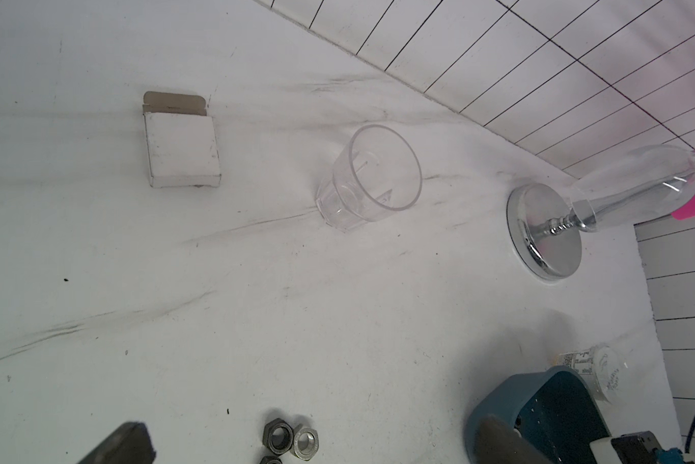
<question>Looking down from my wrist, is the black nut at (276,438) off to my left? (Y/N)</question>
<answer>Y.</answer>
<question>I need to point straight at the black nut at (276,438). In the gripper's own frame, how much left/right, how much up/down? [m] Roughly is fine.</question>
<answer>Left by 0.02 metres / down by 0.19 metres.</answer>
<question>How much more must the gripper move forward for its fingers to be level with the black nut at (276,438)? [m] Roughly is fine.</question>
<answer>0.13 metres.</answer>
